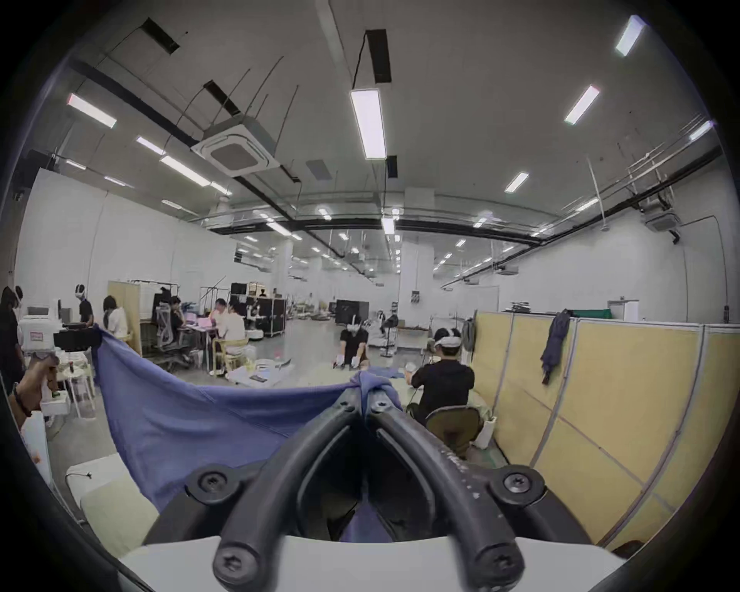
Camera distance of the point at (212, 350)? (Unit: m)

2.90 m.

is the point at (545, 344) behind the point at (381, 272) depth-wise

No.

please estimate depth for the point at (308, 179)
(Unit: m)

6.36 m.

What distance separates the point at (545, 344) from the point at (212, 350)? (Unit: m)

4.29 m.

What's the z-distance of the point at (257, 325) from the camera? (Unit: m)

6.00 m.

